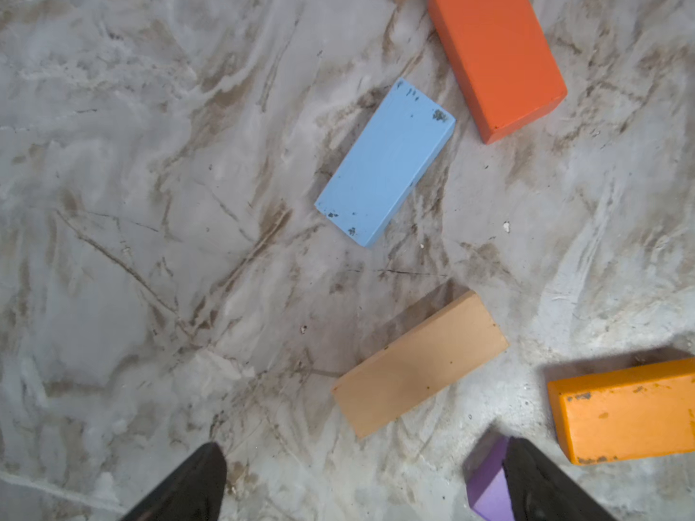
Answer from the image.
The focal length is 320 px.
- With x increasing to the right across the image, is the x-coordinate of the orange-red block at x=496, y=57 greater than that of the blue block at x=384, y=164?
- Yes
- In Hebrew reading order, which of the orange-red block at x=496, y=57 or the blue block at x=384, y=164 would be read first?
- The orange-red block
